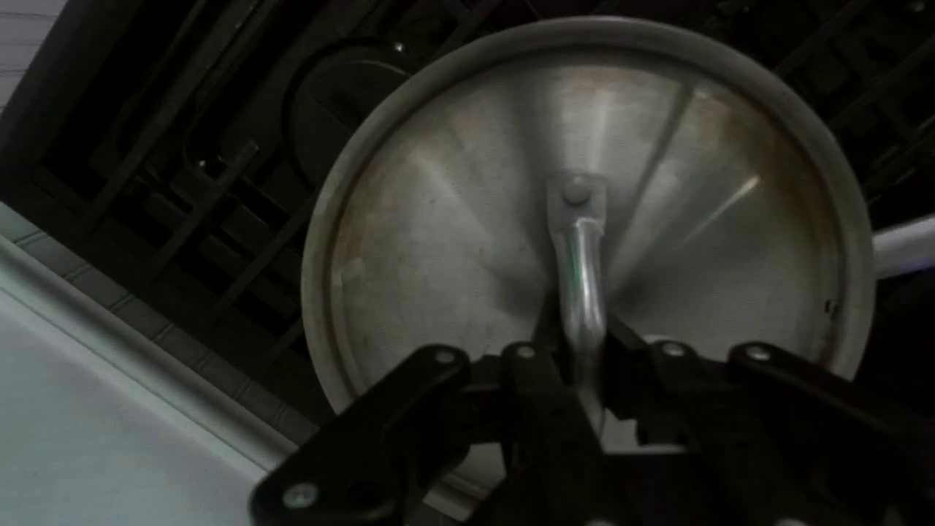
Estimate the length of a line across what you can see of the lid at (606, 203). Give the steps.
Actual size ≈ 17.0 cm
Opposite edges: (311, 224), (856, 187)
Apparent size = √((856 - 311)² + (224 - 187)²) = 546 px
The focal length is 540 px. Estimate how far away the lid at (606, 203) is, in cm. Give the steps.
Distance = focal length × actual size / apparent size = 540 × 17.0 / 546 = 16.8 cm
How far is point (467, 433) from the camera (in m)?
0.121
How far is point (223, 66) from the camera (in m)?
0.368
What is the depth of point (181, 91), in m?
0.329
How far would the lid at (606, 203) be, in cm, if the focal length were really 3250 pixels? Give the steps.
Distance = focal length × actual size / apparent size = 3250 × 17.0 / 546 = 101.2 cm
